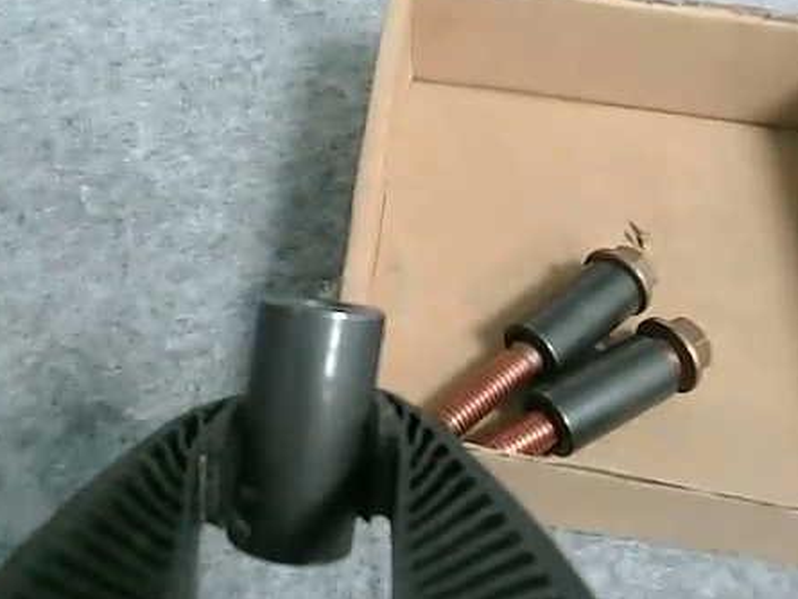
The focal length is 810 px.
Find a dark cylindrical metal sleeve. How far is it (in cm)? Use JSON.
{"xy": [305, 413], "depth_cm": 10.3}
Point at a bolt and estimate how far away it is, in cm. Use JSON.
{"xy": [612, 287], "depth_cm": 20.2}
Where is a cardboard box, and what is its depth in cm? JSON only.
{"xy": [551, 122], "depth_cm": 25.9}
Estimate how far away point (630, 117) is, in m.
0.26
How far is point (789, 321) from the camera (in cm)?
21.8
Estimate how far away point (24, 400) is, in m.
0.19
